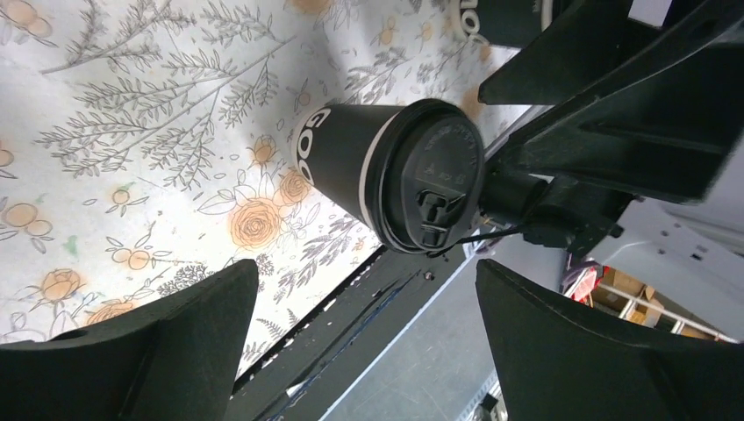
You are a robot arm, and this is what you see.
Where should a robot be, left or right of the cloth near (161,89), to push it away from the side edge of the picture it's nearest?
A. right B. left
Answer: B. left
If this photo were placed immediately to the right of another photo, would the cloth near (161,89) be closer to the join than to this photo's outer edge?
A. yes B. no
Answer: A. yes
